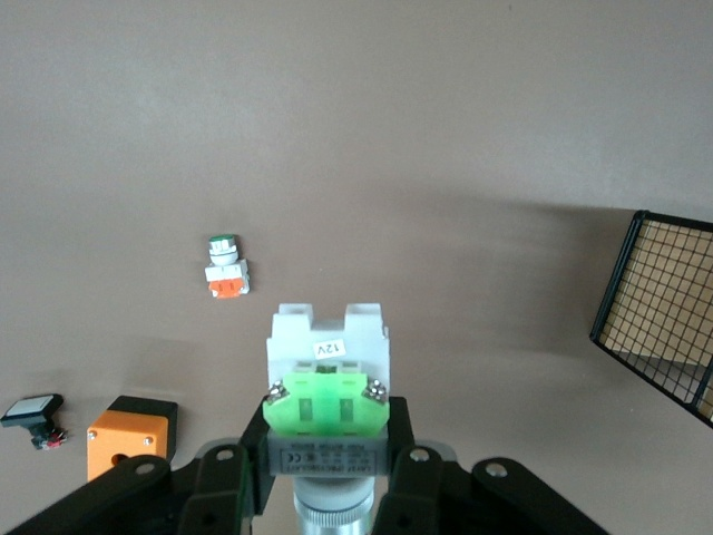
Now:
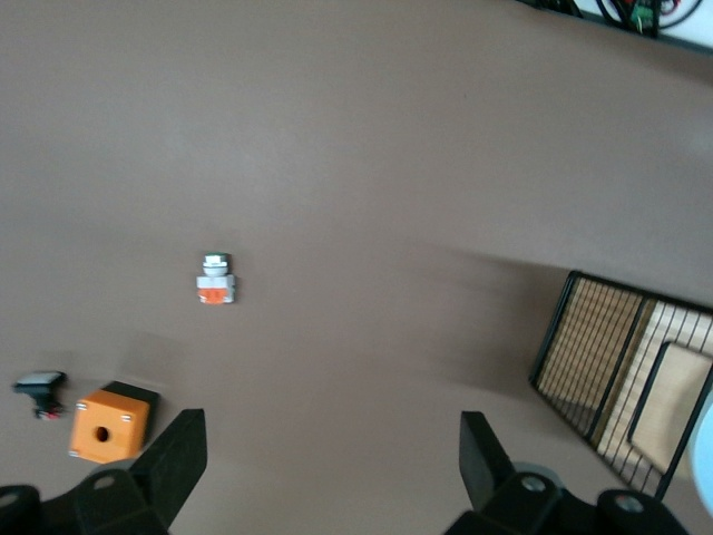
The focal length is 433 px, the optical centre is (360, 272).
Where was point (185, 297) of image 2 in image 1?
[192, 292]
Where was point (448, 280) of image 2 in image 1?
[498, 237]
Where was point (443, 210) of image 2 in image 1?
[489, 155]
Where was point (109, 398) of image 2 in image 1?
[121, 420]
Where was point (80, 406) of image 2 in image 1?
[90, 435]
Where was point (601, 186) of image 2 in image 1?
[670, 108]
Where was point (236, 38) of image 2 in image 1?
out of view
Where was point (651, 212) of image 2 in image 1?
out of view
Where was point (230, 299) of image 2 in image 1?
[246, 289]
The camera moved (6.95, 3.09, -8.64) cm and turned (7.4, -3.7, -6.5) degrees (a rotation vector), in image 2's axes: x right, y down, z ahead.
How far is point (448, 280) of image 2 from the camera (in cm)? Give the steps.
Match in image 1: (498, 237)
Lens distortion: small
Without the rotation = (498, 237) rotated by (-7.4, 3.7, 6.5) degrees = (529, 311)
Parallax in x = 529 − 448 = 81 px
Pixels from centre = 529 − 360 = 169 px
Depth = (focal length × move right − pixels from centre × move ahead) ÷ parallax = (433 × 6.95 − 169 × (-8.64)) ÷ 81 = (3009.35 − (-1460.16)) ÷ 81 = 4469.51 ÷ 81 = 55.2 cm
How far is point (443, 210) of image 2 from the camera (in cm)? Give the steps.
Match in image 1: (489, 155)
Lens distortion: small
Without the rotation = (489, 155) rotated by (-7.4, 3.7, 6.5) degrees = (526, 228)
Parallax in x = 526 − 443 = 83 px
Pixels from centre = 526 − 360 = 166 px
Depth = (focal length × move right − pixels from centre × move ahead) ÷ parallax = (433 × 6.95 − 166 × (-8.64)) ÷ 83 = (3009.35 − (-1434.24)) ÷ 83 = 4443.59 ÷ 83 = 53.5 cm
